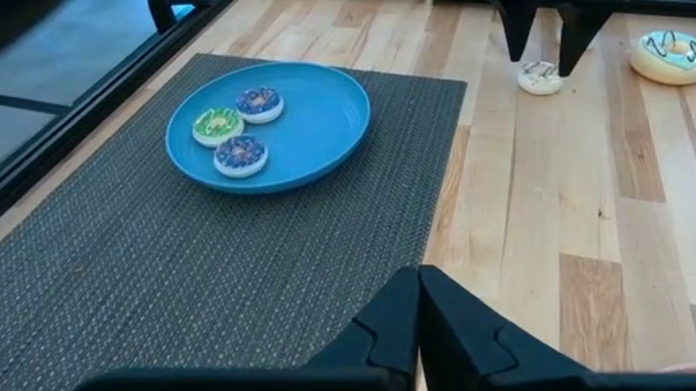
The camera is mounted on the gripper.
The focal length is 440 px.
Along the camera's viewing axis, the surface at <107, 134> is 0.491 m out.
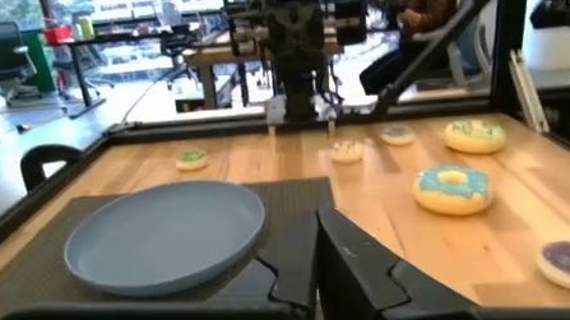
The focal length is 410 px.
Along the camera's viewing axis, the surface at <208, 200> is 0.488 m out.
